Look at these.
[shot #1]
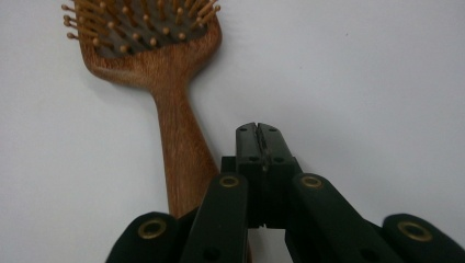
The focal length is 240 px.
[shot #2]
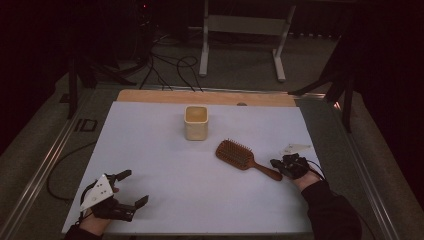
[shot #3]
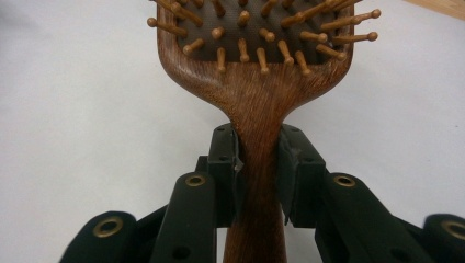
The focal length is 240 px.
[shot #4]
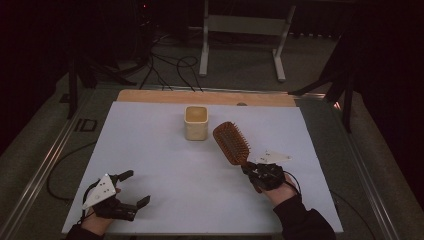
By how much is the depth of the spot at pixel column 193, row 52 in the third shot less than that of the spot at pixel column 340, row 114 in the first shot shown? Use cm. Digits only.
6.4
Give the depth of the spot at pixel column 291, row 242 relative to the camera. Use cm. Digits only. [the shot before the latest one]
15.2
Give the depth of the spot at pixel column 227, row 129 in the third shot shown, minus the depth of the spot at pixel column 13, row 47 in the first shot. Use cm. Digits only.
-6.1
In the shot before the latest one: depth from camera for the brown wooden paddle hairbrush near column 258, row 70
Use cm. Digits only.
7.9
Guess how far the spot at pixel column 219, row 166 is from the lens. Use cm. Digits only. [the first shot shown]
12.6
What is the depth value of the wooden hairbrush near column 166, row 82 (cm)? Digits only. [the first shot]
12.7
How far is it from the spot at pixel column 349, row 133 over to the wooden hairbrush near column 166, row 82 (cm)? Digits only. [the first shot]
10.7
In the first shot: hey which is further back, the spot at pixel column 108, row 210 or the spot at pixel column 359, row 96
spot at pixel column 359, row 96
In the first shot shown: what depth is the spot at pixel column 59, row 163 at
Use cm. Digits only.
12.2
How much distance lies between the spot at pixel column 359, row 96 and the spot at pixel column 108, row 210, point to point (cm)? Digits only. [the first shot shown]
15.6
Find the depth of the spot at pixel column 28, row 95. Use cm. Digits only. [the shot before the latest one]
21.7
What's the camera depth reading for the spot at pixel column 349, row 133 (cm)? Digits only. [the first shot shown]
13.8
